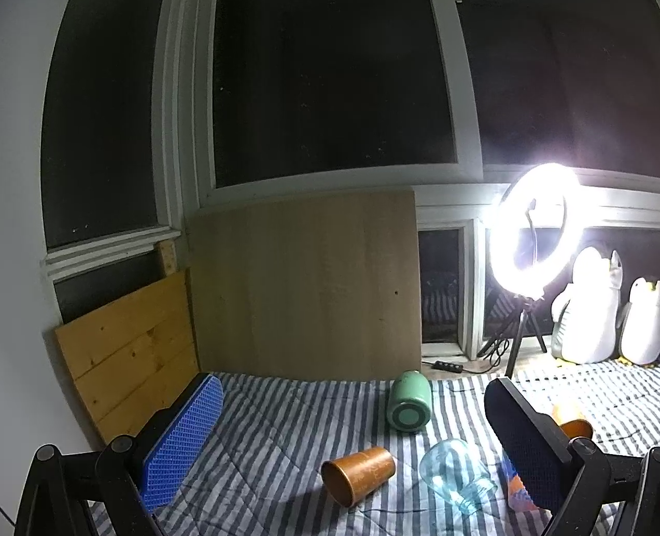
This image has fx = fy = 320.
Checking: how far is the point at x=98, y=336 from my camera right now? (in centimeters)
About 48.6 cm from the camera.
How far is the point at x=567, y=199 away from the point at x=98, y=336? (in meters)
Roughly 0.984 m in a straight line.
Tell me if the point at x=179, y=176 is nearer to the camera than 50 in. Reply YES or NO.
YES
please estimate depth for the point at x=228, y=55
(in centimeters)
I'd estimate 74.0 cm.
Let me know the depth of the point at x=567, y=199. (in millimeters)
Looks like 527 mm.
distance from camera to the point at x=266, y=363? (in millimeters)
Somewhere near 749 mm.
